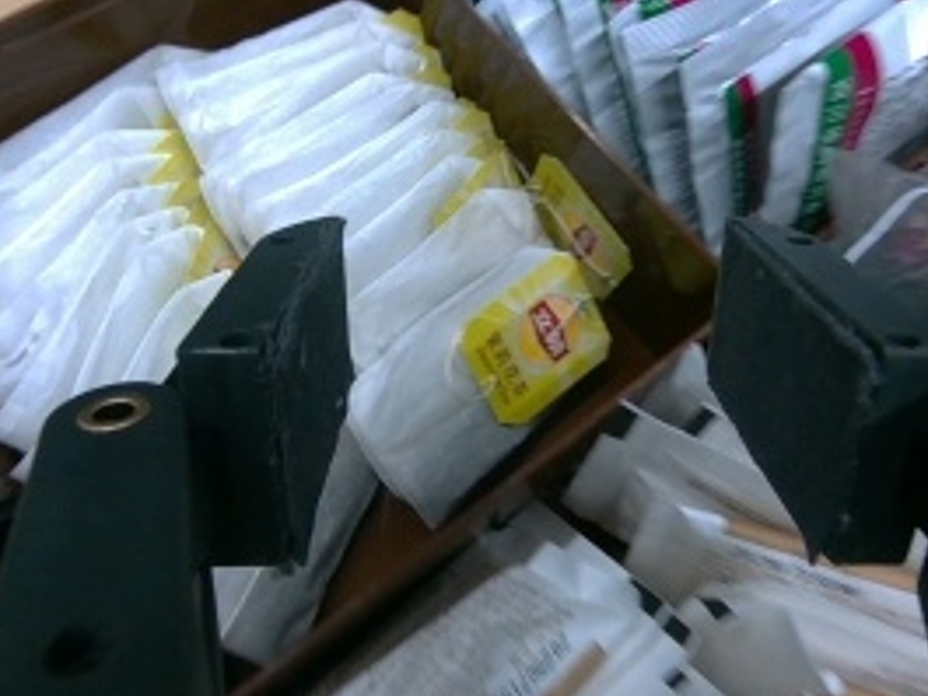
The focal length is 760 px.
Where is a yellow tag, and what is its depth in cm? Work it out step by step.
Location: (534, 341)
Endpoints: (480, 384), (592, 300)
Size in pixels = sqrt((592 - 480)^2 + (384 - 300)^2) = 140 px
True size: about 3.1 cm
Distance from the camera = focal length * true size / size in pixels = 760 * 3.1 / 140 = 16.8 cm
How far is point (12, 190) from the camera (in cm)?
15.3
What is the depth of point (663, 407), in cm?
13.0
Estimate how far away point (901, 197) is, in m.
0.122
